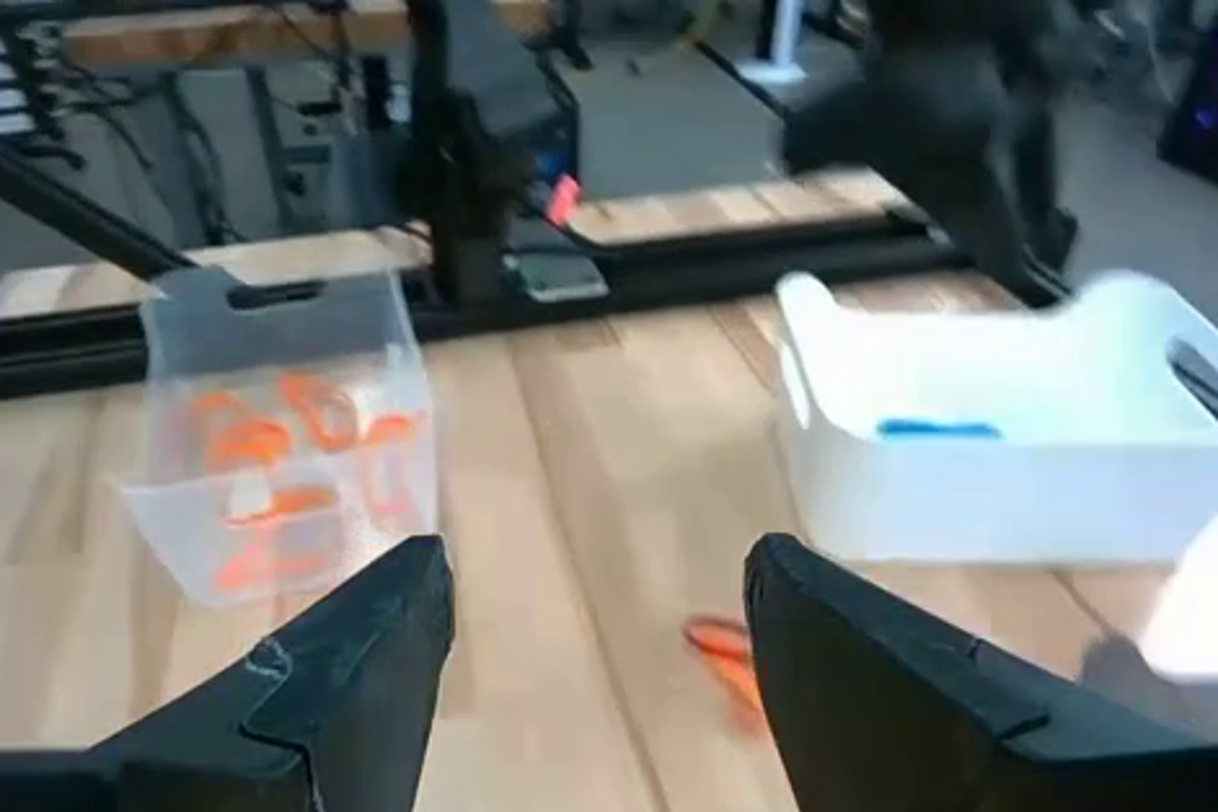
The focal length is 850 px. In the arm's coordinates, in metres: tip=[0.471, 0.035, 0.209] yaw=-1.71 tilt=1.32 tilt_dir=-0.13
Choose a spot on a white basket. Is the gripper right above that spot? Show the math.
White basket: at (1066, 464)
Spot straight below the gripper: below the picture
Offset right in the picture ≈ 0.200 m
Offset up in the picture ≈ 0.194 m
Picture right, in the arm's axes = (cos(yaw), sin(yaw)) = (cos(-1.71), sin(-1.71)) = (-0.139, -0.990)
Picture up, in the arm's axes = (-sin(yaw), cos(yaw)) = (0.990, -0.139)
Move = offset right × picture right + offset up × picture up = 0.200 × (-0.139, -0.990) + 0.194 × (0.990, -0.139) = (0.164, -0.225) m
Target = tip + move = (0.471, 0.035) + (0.164, -0.225) = (0.635, -0.190) m
Length of the move = √(0.164² + (-0.225)²) = 0.278 m
Lined up (within 0.02 m)? 0.278 ≥ 0.02, so no
